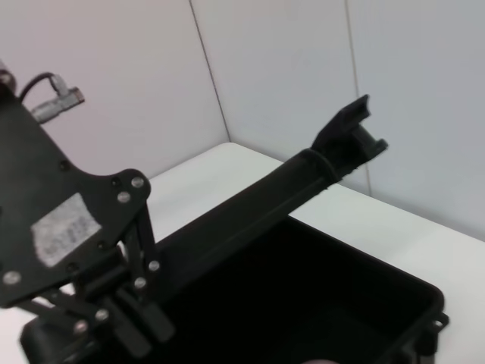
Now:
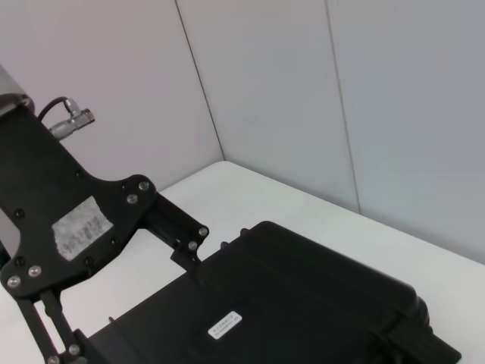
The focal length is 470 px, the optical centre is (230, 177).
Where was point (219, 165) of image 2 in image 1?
[223, 147]
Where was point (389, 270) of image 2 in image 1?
[401, 255]
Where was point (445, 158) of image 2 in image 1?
[462, 137]
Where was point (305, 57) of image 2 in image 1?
[313, 31]
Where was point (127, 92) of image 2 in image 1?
[129, 72]
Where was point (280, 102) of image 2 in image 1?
[286, 80]
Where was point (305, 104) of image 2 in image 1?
[313, 82]
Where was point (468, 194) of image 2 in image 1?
out of view
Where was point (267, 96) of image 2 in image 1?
[273, 74]
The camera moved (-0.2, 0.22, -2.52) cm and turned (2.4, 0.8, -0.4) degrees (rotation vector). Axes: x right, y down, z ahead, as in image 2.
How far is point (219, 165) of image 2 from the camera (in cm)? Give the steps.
Same point in image 1: (223, 147)
Lens distortion: small
Without the rotation = (223, 147) rotated by (-2.4, -0.8, 0.4) degrees = (217, 167)
Shift in x = 217 - 219 = -2 px, too small to triangulate
Depth by eye ≈ 99.6 cm
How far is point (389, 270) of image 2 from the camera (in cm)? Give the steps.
Same point in image 1: (401, 255)
Lens distortion: small
Without the rotation = (401, 255) rotated by (-2.4, -0.8, 0.4) degrees = (394, 276)
Shift in y = 276 - 270 = 6 px, too small to triangulate
Depth by eye ≈ 57.1 cm
